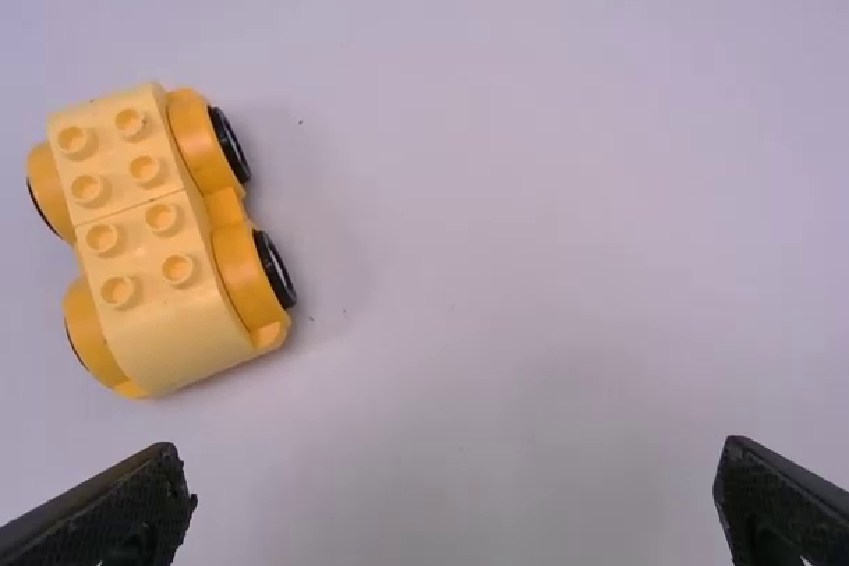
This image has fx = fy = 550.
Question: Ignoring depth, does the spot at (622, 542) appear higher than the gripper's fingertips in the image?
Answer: no

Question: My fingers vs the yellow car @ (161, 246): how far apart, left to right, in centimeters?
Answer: 8 centimeters to the left

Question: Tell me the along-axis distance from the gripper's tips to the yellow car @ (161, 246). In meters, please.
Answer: 0.07 meters

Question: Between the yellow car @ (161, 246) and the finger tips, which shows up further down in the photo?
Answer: the finger tips

